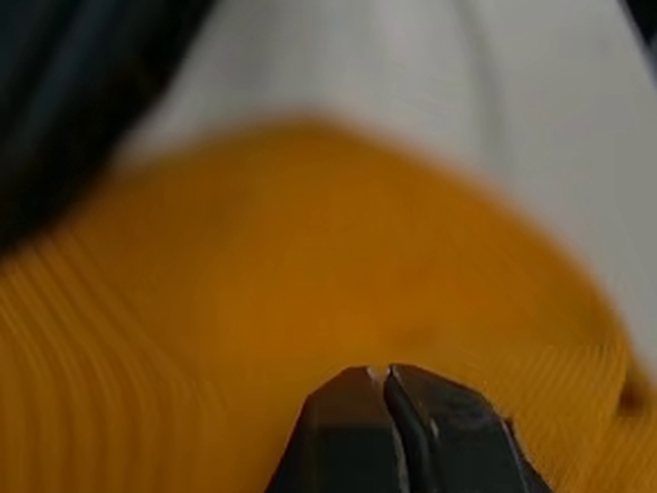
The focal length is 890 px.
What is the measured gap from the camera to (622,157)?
195 millimetres

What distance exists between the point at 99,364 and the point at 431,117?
0.110 metres

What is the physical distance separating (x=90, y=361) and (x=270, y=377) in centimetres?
2.2

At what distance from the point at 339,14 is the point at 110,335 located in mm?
123

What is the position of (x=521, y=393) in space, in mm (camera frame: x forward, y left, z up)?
(115, -25, -19)

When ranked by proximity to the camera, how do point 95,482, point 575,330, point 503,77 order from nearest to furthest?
point 95,482, point 575,330, point 503,77

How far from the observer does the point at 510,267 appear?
13.1 cm

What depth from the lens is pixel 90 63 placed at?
111 millimetres

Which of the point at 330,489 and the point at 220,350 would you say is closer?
the point at 330,489

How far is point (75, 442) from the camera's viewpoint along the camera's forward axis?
0.316 ft

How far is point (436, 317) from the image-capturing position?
12.5 centimetres

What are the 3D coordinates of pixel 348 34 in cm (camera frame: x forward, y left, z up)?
(20.6, -0.5, 4.8)

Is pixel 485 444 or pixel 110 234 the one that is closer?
pixel 485 444

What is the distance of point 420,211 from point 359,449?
69 millimetres

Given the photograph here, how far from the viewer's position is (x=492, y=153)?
189 mm

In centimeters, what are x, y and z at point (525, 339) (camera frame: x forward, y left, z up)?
(12.3, -2.8, -1.3)

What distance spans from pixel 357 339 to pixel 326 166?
0.032m

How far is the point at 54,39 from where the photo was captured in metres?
0.110

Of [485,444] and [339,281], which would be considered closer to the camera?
[485,444]

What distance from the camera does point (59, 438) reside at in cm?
9.7

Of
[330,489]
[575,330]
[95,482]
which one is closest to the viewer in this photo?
[330,489]

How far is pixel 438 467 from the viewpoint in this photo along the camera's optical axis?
68 mm

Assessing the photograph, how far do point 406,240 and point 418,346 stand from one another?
1.9 centimetres
